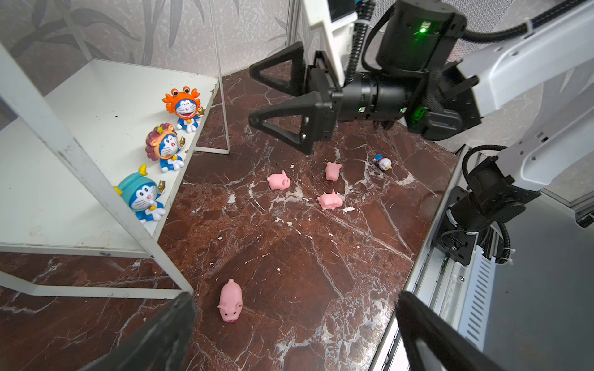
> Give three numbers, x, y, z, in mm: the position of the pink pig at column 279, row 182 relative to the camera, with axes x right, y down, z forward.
(-34, -5, 433)
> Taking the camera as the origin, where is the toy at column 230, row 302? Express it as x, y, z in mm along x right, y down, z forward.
(-92, 153, 290)
